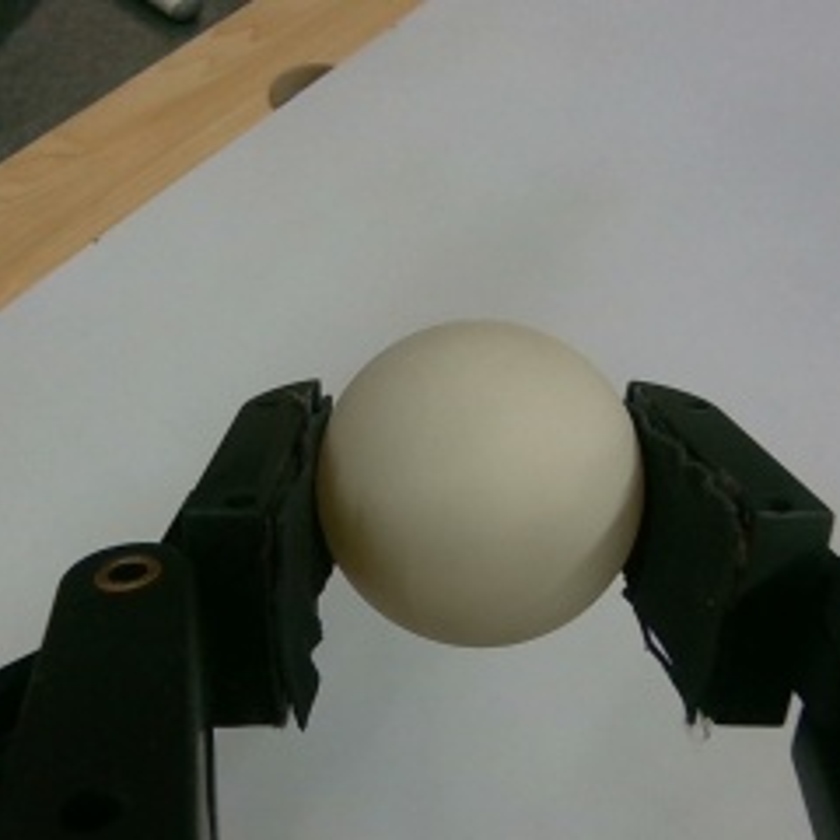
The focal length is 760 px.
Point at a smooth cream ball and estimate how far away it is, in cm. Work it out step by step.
Location: (477, 481)
Edge pixels: (479, 323), (479, 645)
Size in pixels = 645 - 323 = 322 px
Real size ≈ 3.8 cm
Distance from the camera = focal length × real size / size in pixels = 760 × 3.8 / 322 = 9.0 cm
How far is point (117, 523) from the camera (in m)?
0.26
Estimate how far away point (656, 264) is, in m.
0.32
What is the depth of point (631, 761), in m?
0.23
